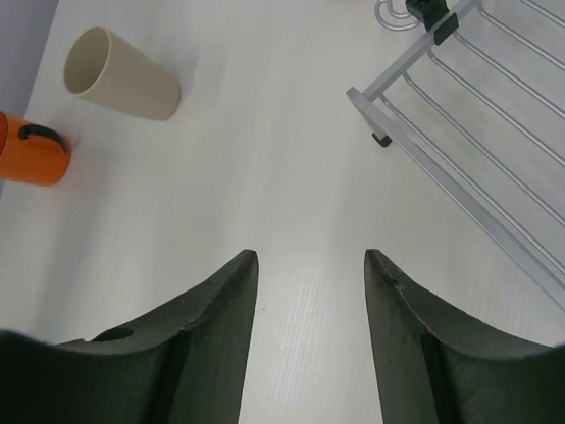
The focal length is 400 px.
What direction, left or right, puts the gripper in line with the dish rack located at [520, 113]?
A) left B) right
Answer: B
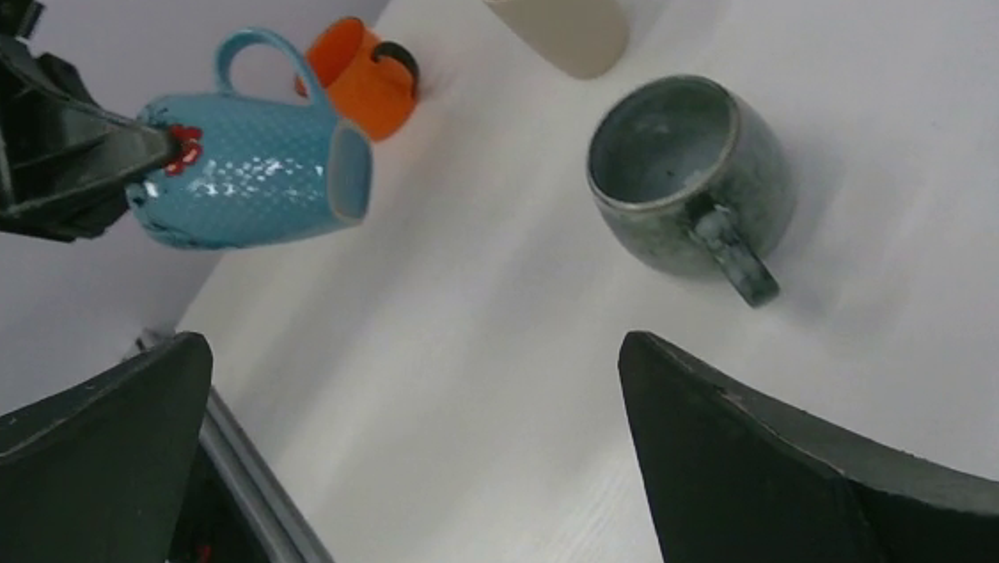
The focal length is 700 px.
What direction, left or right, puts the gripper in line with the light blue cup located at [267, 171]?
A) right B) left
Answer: B
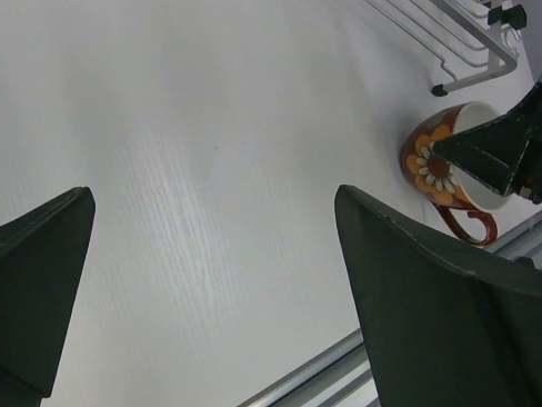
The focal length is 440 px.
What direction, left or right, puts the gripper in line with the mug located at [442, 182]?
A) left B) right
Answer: B
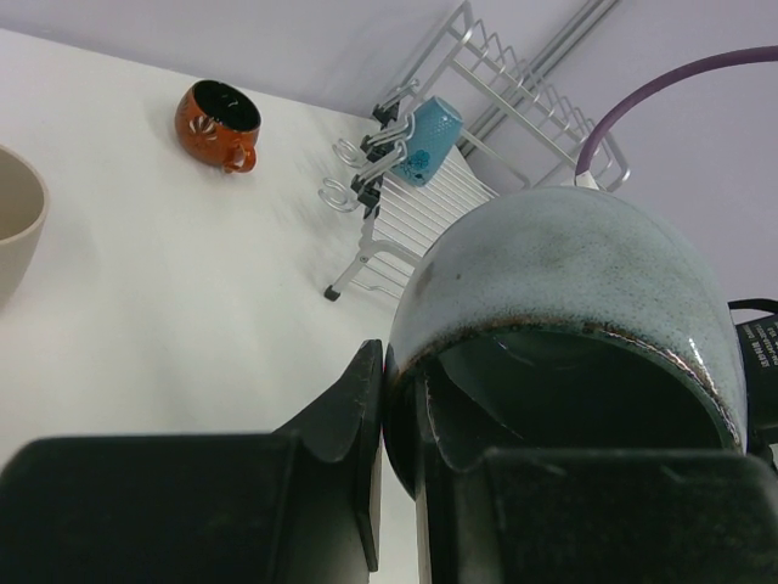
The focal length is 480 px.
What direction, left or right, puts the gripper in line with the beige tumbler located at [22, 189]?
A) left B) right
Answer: A
